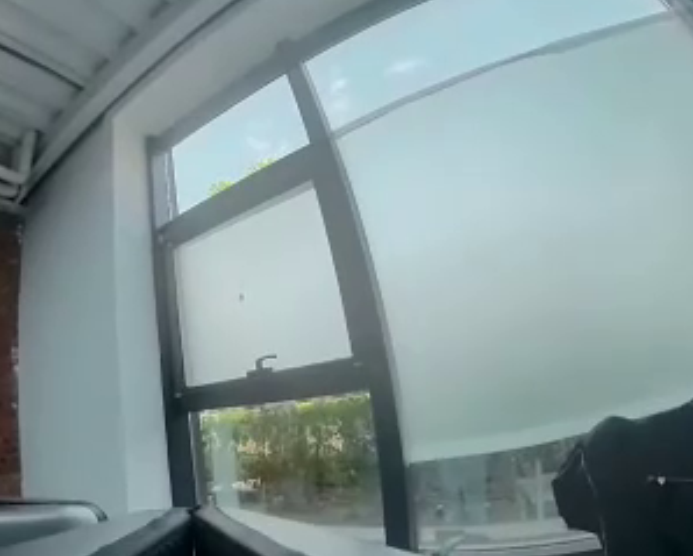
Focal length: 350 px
Tell me how far into the scene pixel (424,385) sits, measured from the camera. Tell me briefly.
1.17 meters.
What's the length of the vector from pixel (198,478) to pixel (38,315)? Tell me briefly.
~1.33 meters
Is the gap between the camera and pixel (198,478) smaller than 0.9 meters? Write 1 for yes and 0 for no.
0
